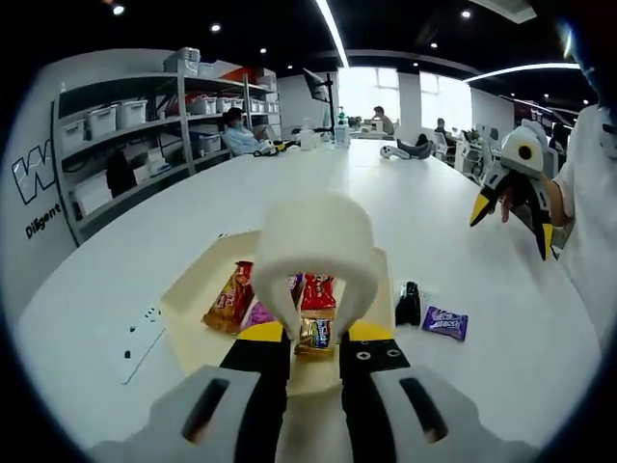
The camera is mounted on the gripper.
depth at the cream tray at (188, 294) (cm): 17
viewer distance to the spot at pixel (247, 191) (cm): 50
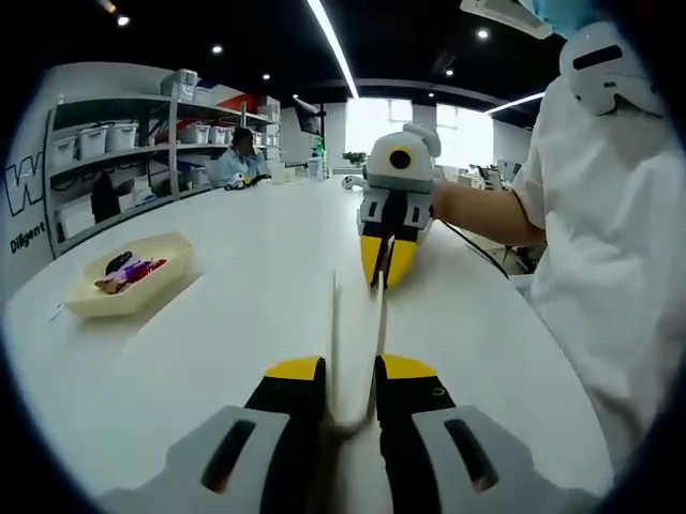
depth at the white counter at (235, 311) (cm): 17
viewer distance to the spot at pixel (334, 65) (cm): 318
